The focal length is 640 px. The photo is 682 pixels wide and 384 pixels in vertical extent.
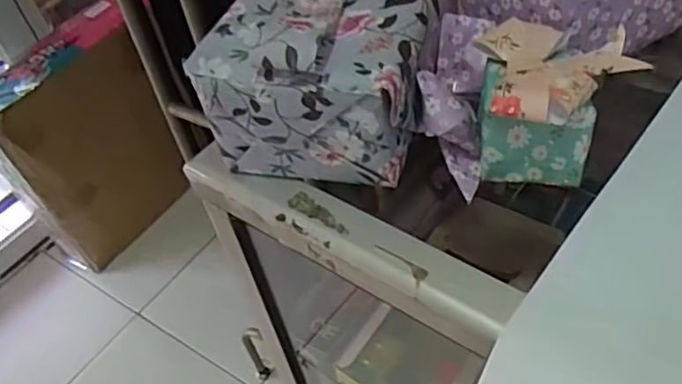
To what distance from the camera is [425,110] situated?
0.362 m

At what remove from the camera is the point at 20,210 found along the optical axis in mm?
1833

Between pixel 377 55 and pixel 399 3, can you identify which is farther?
pixel 399 3

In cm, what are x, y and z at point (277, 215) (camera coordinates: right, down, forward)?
(-3.7, 1.4, 38.8)

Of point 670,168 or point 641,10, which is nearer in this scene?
point 670,168

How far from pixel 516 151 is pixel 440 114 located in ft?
0.156

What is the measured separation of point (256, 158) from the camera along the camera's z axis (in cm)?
39.1

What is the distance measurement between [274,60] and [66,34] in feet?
4.797

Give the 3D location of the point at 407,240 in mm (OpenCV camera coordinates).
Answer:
(37, 27, 353)

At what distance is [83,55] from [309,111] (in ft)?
4.525

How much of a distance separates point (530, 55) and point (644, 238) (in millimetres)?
117

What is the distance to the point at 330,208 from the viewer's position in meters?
0.378

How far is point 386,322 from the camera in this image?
21.24 inches

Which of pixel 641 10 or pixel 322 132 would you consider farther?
pixel 641 10

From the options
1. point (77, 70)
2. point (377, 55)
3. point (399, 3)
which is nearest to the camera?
point (377, 55)

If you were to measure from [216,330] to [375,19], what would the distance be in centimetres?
139.7

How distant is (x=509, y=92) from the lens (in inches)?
12.69

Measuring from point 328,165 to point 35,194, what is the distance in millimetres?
1376

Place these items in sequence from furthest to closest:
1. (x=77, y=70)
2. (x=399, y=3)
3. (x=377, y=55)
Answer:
1. (x=77, y=70)
2. (x=399, y=3)
3. (x=377, y=55)

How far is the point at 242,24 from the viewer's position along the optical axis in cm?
37.1

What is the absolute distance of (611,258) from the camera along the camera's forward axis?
1.082ft

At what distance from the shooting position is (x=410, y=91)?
1.161 ft

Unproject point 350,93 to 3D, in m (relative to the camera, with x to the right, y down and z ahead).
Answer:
(0.005, -0.051, 0.331)
